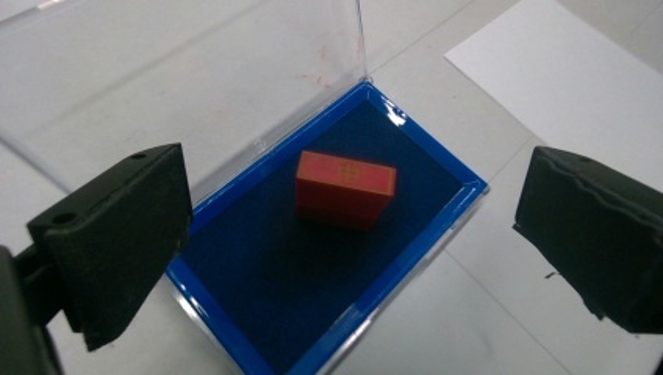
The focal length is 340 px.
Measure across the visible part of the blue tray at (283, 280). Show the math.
Real size ≈ 13.1 cm
Edges: (216, 336), (413, 123)
Size in the image = √((413 - 216)² + (336 - 123)²) = 290 px
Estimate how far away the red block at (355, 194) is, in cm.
11.3
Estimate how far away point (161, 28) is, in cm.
20.1
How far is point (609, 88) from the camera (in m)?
0.215
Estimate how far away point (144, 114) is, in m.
0.178
